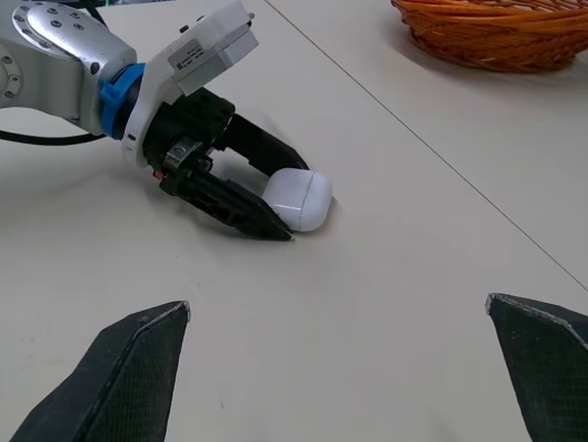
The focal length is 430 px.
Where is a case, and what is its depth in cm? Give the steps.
Location: (301, 199)
Edge pixels: (264, 192), (329, 206)
Size in the image = √((329 − 264)² + (206 − 192)²) = 66 px
Actual size ≈ 4.8 cm
Distance = focal length × actual size ÷ size in the image = 430 × 4.8 ÷ 66 = 31.3 cm
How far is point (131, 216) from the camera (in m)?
0.310
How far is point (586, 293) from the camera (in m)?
0.280
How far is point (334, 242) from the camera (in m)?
0.302
